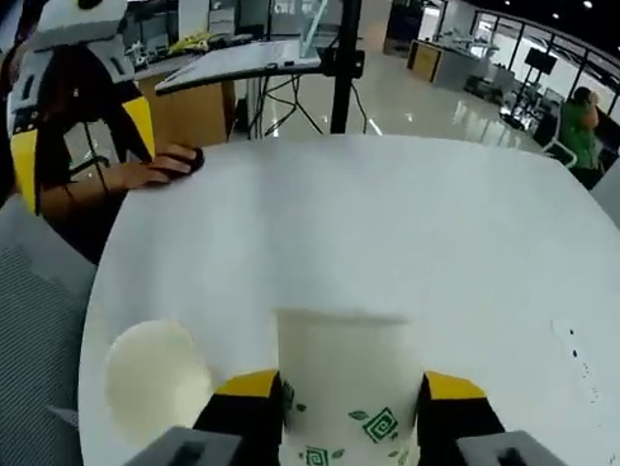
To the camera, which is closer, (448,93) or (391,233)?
(391,233)

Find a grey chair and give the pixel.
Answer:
[12, 338]

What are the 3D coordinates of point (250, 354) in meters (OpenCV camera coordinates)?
(-0.056, 0.107, 0.216)

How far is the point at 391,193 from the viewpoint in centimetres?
37.5

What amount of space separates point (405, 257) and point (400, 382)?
23.9 cm

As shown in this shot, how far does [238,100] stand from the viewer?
1887 millimetres

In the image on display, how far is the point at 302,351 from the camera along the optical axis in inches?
3.25

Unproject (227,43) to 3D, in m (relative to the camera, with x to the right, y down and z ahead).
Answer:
(-0.644, -1.341, 1.486)

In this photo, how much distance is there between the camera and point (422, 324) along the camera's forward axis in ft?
0.780

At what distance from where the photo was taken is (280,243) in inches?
12.00

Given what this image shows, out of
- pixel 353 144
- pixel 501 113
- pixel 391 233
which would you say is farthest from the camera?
pixel 501 113

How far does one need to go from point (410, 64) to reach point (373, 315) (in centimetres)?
510.6

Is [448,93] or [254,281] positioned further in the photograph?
[448,93]

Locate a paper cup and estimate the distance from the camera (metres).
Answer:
(349, 408), 0.070 metres

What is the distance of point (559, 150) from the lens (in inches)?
51.09

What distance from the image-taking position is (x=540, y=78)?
2664 millimetres

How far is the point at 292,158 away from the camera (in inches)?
16.85

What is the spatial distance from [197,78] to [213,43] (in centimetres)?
159.8

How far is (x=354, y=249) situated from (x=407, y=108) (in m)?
2.942
